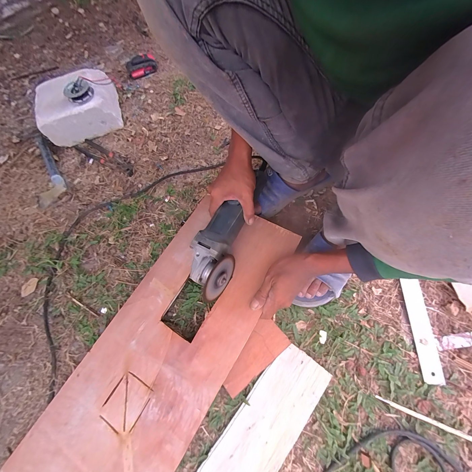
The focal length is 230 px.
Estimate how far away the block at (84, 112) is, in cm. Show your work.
Edges: (35, 121), (117, 94)
True span ≈ 26.7 cm
Apparent span = √((117 − 35)² + (121 − 94)²) = 86 px
Depth = focal length × true span / apparent span = 230 × 26.7 / 86 = 71.4 cm
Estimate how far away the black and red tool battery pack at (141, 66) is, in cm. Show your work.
Edges: (127, 71), (155, 60)
True span ≈ 11.3 cm
Apparent span = √((155 − 127)² + (71 − 60)²) = 30 px
Depth = focal length × true span / apparent span = 230 × 11.3 / 30 = 86.6 cm
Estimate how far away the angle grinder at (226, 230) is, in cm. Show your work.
Edges: (262, 160), (215, 300)
True span ≈ 30.7 cm
Apparent span = √((262 − 215)² + (300 − 160)²) = 148 px
Depth = focal length × true span / apparent span = 230 × 30.7 / 148 = 47.7 cm
